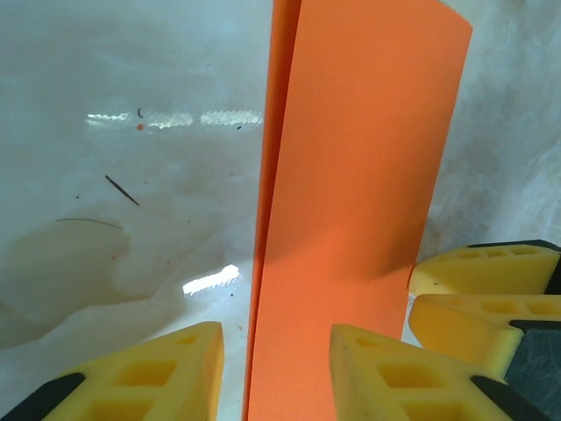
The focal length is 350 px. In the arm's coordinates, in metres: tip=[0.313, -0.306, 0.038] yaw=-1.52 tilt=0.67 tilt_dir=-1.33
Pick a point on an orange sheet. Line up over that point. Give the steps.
Orange sheet: pixel (379, 63)
Where the gripper would land: (233, 301)
Offset right in the picture ≈ 0.060 m
Offset up in the picture ≈ 0.074 m
Picture right, in the arm's axes = (cos(yaw), sin(yaw)) = (cos(-1.52), sin(-1.52)) = (0.051, -0.999)
Picture up, in the arm's axes = (-sin(yaw), cos(yaw)) = (0.999, 0.051)
Move = offset right · picture right + offset up · picture up = 0.060 · (0.051, -0.999) + 0.074 · (0.999, 0.051) = (0.077, -0.056) m
New position = tip + move = (0.313, -0.306) + (0.077, -0.056) = (0.390, -0.362) m
Distance to move = √(0.077² + (-0.056)²) = 0.095 m
Lined up already (within 0.02 m)? 0.095 ≥ 0.02, so no
